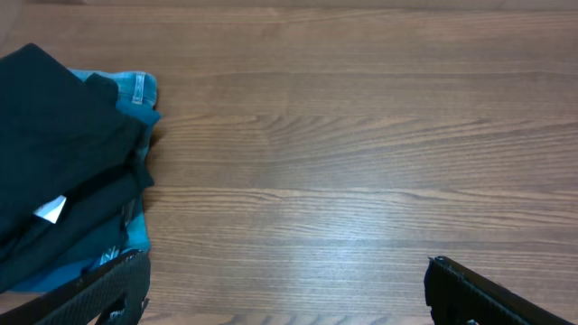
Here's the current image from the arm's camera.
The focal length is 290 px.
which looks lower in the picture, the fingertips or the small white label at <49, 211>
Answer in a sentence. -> In the picture, the fingertips appear lower than the small white label at <49, 211>.
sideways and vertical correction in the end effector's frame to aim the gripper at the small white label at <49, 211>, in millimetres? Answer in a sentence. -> The in-plane displacement from the gripper axis to the small white label at <49, 211> amounts to 230 mm to the left and 92 mm down.
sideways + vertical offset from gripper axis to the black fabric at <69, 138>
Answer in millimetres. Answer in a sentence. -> The sideways and vertical offset from the gripper's axis to the black fabric at <69, 138> is 229 mm to the left and 38 mm down.
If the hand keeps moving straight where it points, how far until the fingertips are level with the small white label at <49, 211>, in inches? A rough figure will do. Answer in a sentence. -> In the pointing direction, the distance still to close between the jaws and the small white label at <49, 211> is 6 in.
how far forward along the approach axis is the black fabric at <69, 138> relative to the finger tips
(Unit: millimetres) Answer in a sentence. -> Along the gripper's pointing direction, the black fabric at <69, 138> lies ahead of the fingertips by 211 mm.
